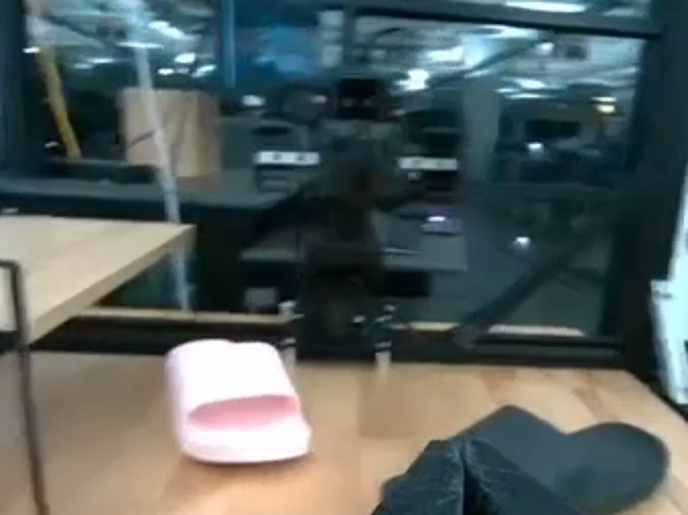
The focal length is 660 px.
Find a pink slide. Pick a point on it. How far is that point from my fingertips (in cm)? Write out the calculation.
Where the fingertips would meet: at (458, 468), depth ≈ 11.0 cm
Pink slide: at (236, 404), depth ≈ 52.4 cm
Forward = object depth − fingertip depth = 52.4 − 11.0 = 41.4 cm
Right of the fingertips ≈ -13.8 cm
Down from the fingertips ≈ 2.1 cm
Straight-line distance = √(forward² + right² + down²) = √(41.4² + (-13.8)² + 2.1²) = 43.7 cm
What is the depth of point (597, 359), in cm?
79.7
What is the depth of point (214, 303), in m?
1.078
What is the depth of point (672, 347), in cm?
73.1
